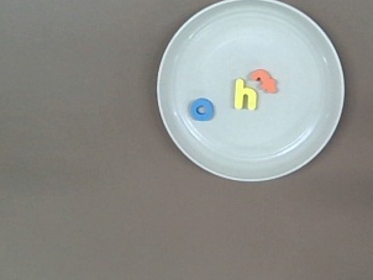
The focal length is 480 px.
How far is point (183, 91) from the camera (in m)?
0.528
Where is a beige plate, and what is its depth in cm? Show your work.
Position in the image: (290, 53)
Edges: (157, 89), (343, 89)
Apparent size = 343 - 157 = 186 px
Actual size ≈ 19.8 cm
Depth = focal length · actual size / apparent size = 480 · 19.8 / 186 = 51.1 cm
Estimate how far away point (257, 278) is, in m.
0.603
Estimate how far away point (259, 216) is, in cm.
57.7
